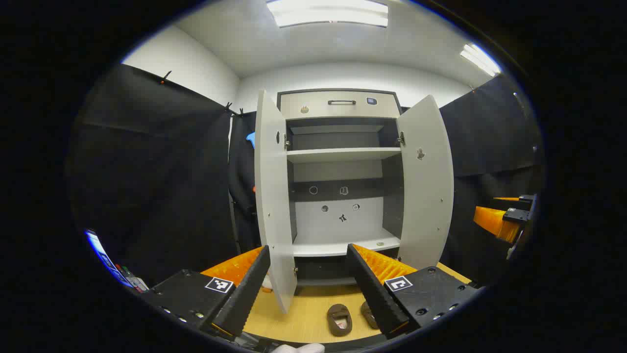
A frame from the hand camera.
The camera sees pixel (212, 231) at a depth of 85.4 centimetres.
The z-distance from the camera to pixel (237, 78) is 163.5 centimetres.
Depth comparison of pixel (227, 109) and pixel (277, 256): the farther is pixel (227, 109).
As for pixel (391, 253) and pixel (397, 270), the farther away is pixel (391, 253).
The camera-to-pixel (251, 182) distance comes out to 112.4 centimetres.
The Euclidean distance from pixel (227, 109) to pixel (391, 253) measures 155.0 centimetres.
